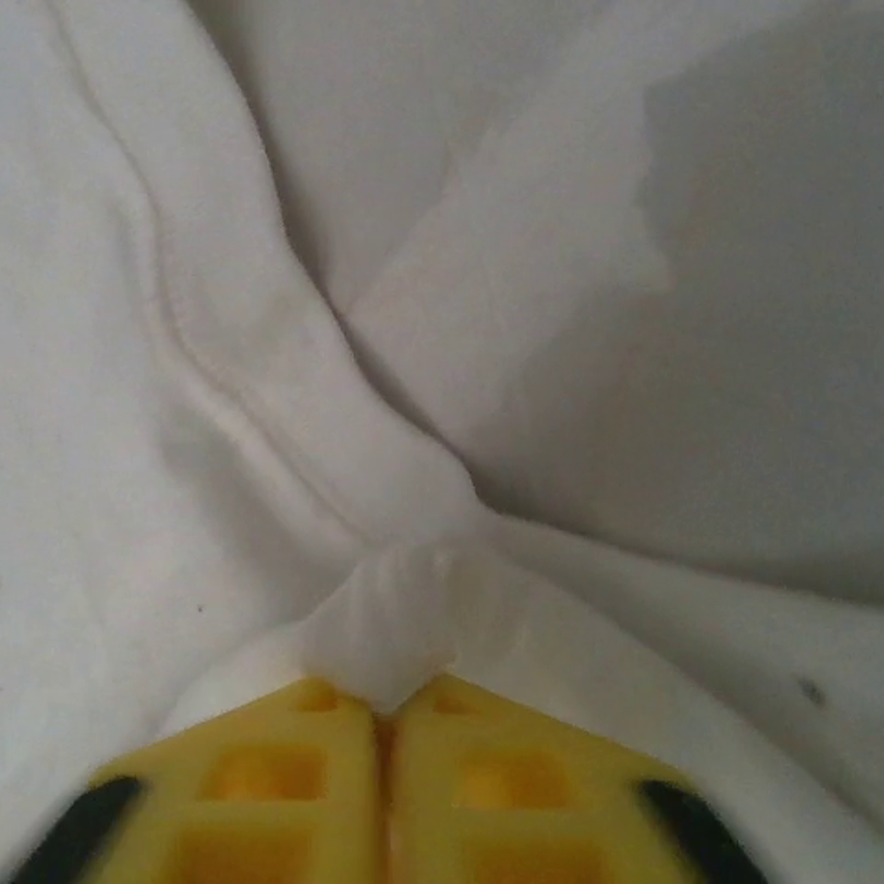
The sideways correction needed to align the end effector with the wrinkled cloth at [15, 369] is 7.6cm to the left.
